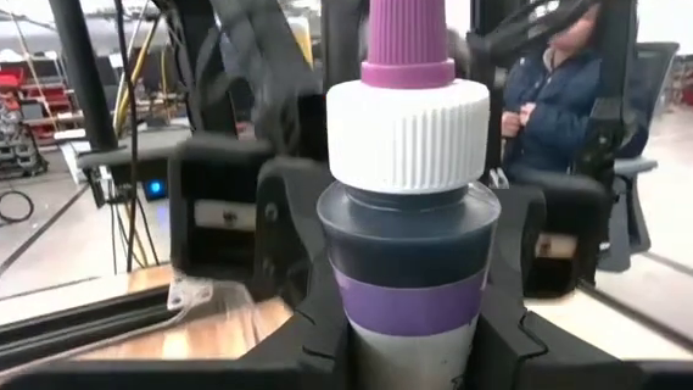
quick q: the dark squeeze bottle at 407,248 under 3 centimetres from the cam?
no
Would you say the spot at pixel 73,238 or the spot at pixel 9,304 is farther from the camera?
the spot at pixel 73,238
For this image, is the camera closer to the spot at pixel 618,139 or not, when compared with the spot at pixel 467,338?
no
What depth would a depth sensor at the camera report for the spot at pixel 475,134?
5.6 centimetres
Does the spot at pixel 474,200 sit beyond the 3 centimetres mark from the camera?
yes
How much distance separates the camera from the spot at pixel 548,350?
5.8 centimetres
